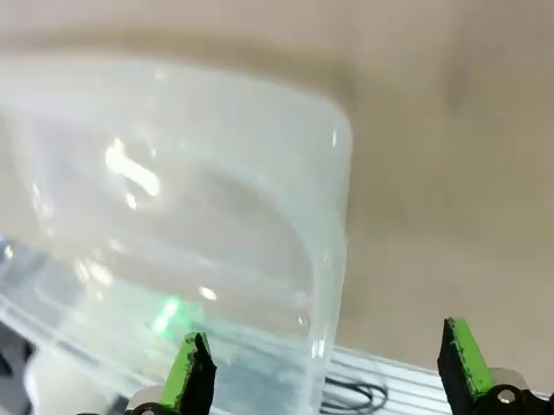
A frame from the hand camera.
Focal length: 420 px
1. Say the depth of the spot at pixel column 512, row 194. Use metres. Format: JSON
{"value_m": 0.184}
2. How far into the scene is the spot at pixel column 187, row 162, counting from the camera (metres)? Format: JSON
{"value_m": 0.256}
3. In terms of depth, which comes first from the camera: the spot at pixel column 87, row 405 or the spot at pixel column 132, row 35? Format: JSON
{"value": "spot at pixel column 132, row 35"}
